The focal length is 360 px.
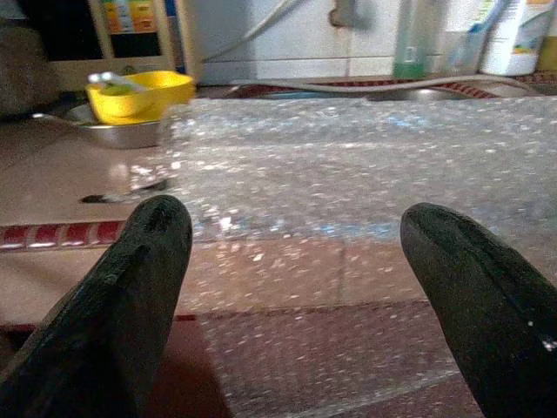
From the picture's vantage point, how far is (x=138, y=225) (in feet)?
0.265

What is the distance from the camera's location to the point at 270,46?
2.285ft

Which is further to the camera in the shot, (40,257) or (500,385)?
(40,257)

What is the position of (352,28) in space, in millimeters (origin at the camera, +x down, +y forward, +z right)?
(-359, 693, 144)

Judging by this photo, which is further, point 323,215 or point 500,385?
point 323,215

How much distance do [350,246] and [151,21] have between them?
1.594ft

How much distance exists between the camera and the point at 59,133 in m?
0.426

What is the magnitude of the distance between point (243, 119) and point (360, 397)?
25.6 cm

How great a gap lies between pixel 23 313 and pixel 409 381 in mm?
316

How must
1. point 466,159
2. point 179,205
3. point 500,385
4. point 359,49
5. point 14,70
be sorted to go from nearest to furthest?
point 500,385 < point 179,205 < point 466,159 < point 14,70 < point 359,49

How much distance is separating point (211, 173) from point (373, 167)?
0.115 meters

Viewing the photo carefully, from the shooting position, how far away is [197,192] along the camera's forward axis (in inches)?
9.29

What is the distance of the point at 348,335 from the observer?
255 mm

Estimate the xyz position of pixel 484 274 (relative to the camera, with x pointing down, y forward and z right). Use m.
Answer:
(0.013, 0.069, 0.040)

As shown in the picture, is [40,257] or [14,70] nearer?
[40,257]

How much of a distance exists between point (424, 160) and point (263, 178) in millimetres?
115

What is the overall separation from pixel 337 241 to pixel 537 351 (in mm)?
159

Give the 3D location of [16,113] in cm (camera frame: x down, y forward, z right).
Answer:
(-12.8, 46.9, -35.5)

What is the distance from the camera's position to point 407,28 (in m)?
0.648

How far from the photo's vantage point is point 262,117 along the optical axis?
0.975 feet

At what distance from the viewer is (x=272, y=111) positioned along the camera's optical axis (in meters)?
0.304

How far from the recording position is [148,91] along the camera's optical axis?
0.341m

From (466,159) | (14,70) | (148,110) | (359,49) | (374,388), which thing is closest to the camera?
(466,159)
